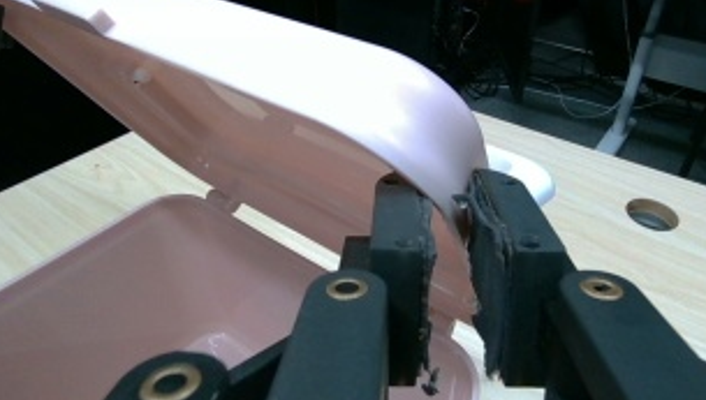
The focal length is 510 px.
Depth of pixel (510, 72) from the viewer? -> From the look of it, pixel (510, 72) is 199.5cm from the camera.
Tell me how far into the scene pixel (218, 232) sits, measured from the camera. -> Pixel (218, 232) sits 30.7cm from the camera.
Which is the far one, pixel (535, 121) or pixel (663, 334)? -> As for pixel (535, 121) and pixel (663, 334), the farther away is pixel (535, 121).
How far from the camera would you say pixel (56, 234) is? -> Along the camera's viewing axis, pixel (56, 234) is 48.2cm out.
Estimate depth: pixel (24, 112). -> From the look of it, pixel (24, 112) is 111.0cm from the camera.
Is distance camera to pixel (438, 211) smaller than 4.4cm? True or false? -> false
